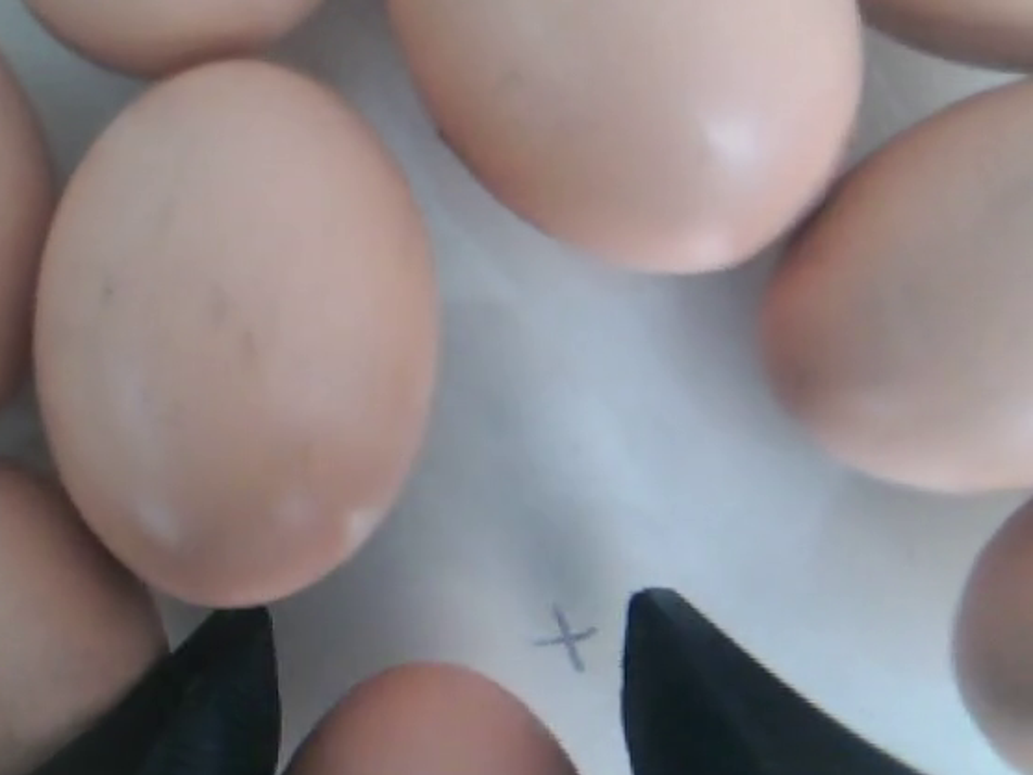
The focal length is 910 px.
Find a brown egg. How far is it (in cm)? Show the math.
Position in the image: (236, 334)
Opposite edges: (237, 62), (237, 605)
Apparent size = 605 - 62 = 543 px
True size ≈ 5.4 cm
Distance from the camera = focal length * true size / apparent size = 910 * 5.4 / 543 = 9.0 cm
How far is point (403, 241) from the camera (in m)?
0.090
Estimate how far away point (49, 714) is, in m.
0.089
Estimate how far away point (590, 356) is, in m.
0.128
